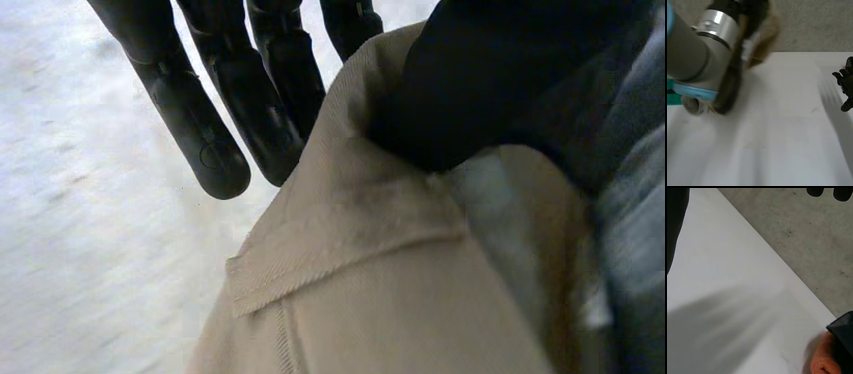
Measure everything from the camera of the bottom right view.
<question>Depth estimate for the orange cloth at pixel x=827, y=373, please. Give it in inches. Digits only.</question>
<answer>11.1</answer>
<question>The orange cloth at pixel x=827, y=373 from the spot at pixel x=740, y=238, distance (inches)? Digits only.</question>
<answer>14.2</answer>
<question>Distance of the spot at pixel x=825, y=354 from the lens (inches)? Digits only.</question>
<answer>11.8</answer>
